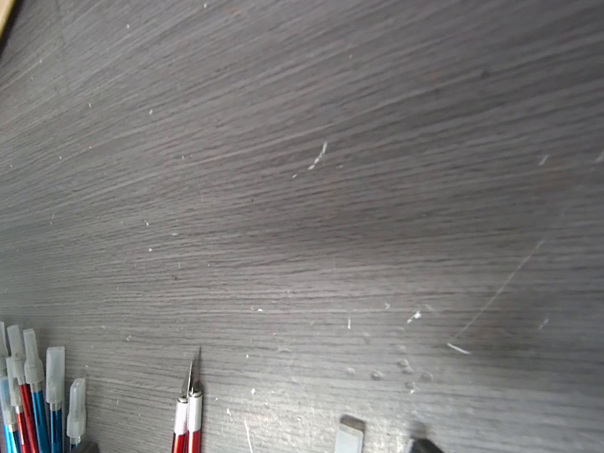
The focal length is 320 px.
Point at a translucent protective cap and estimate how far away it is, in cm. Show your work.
Location: (78, 388)
Edges: (76, 437), (78, 378)
Size in the image = √((78 - 76)² + (437 - 378)²) = 59 px
Real size ≈ 4.6 cm
Distance from the camera = focal length × real size / size in the image = 320 × 4.6 / 59 = 24.9 cm
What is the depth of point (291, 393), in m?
0.159
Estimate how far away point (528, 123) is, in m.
0.103
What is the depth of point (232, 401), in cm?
17.8
